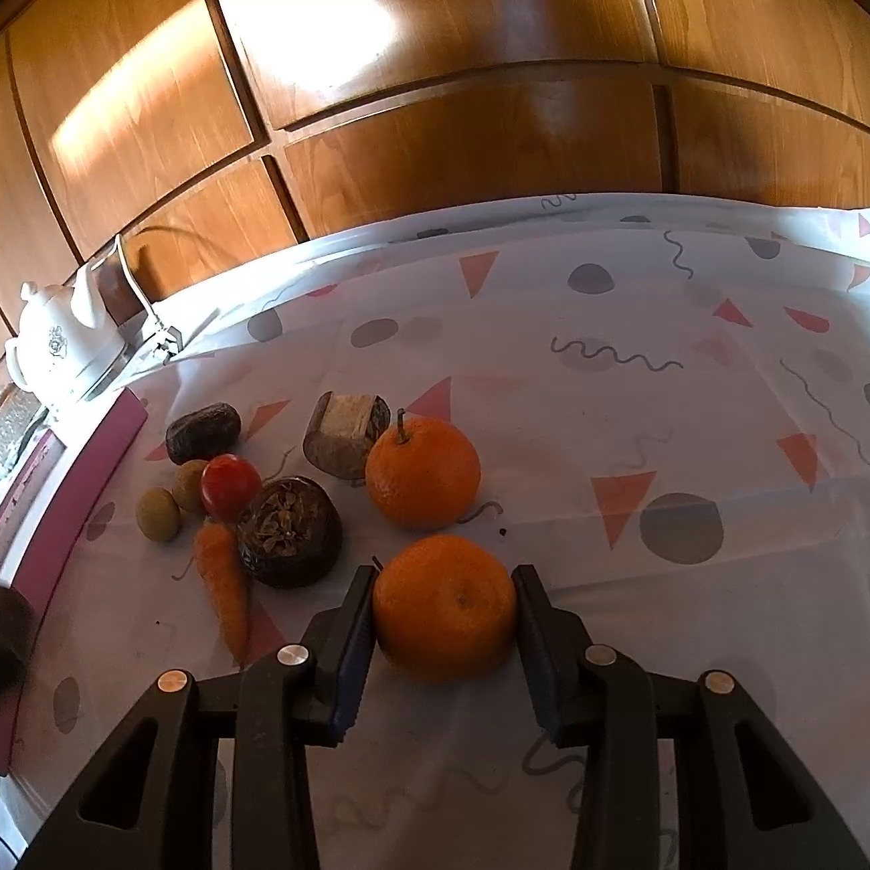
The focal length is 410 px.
Query: is the orange at 444,599 thinner than 7 cm across
(A) Yes
(B) No
Result: A
Query: Which of these is closer to the viewer: the orange at 444,599 or the red tomato?
(A) the orange
(B) the red tomato
Result: A
